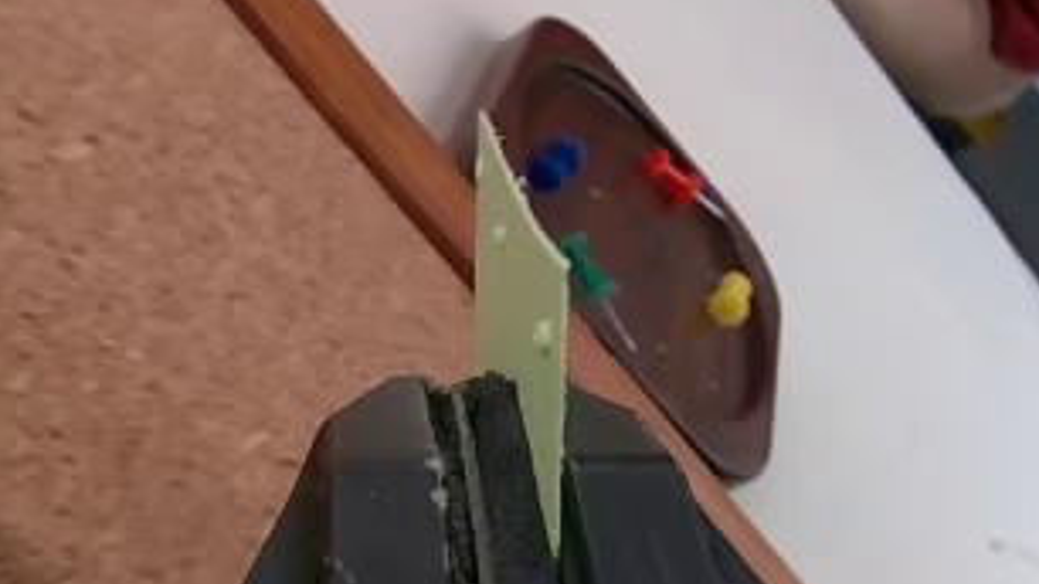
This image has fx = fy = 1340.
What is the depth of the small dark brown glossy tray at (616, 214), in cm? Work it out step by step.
Physical size ≈ 9.4 cm
Edges: (500, 75), (774, 403)
Apparent size = √((774 − 500)² + (403 − 75)²) = 427 px
Depth = focal length × physical size / apparent size = 1340 × 9.4 / 427 = 29.5 cm
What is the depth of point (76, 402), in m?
0.150
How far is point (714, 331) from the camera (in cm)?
29.3
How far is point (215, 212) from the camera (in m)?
0.183
